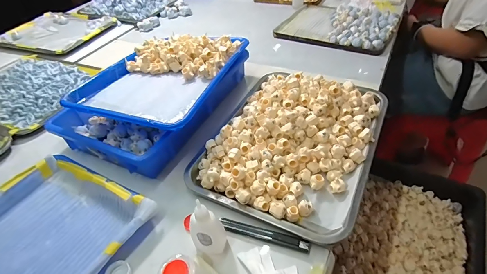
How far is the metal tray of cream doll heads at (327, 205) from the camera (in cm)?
48.5
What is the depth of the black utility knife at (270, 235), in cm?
37.6
